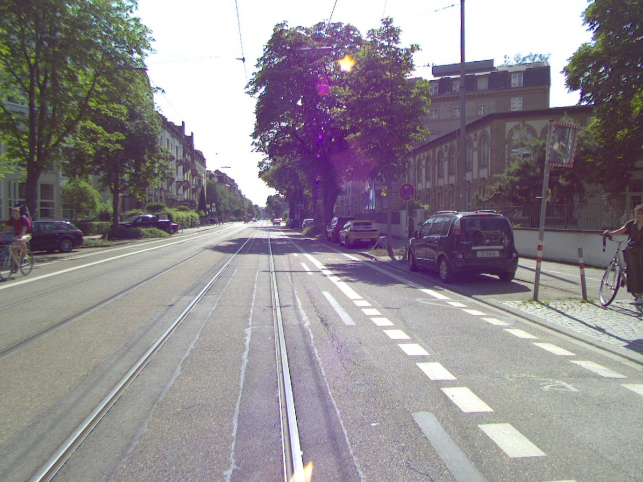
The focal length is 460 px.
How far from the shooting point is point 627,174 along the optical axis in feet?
86.2

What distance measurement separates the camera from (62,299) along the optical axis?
8.35 m

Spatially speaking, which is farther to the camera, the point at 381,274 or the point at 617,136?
the point at 617,136

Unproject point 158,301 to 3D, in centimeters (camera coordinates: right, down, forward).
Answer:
(-287, 103, 811)

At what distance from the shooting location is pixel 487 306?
27.1 feet

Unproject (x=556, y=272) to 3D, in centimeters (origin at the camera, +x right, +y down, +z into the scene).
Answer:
(590, 76, 1183)

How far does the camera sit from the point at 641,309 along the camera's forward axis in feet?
24.6

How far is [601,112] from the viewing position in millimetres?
21685

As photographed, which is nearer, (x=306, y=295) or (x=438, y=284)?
(x=306, y=295)

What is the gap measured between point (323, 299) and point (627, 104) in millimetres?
20368

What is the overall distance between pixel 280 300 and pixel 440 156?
1390 inches

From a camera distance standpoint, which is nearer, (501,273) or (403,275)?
(501,273)

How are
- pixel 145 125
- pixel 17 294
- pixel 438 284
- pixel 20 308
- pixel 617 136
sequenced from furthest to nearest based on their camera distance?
pixel 145 125 > pixel 617 136 > pixel 438 284 > pixel 17 294 > pixel 20 308

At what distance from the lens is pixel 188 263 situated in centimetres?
1485

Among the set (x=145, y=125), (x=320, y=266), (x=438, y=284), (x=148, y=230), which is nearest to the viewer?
(x=438, y=284)

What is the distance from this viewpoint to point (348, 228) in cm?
2464

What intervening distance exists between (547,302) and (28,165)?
921 inches

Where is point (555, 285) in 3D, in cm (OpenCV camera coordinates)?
(493, 90, 992)

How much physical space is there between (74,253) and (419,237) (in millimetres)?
15505

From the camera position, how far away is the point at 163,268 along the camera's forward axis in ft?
44.6

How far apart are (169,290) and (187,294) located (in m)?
0.74

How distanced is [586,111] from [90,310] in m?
30.3

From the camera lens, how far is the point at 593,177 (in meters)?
21.9
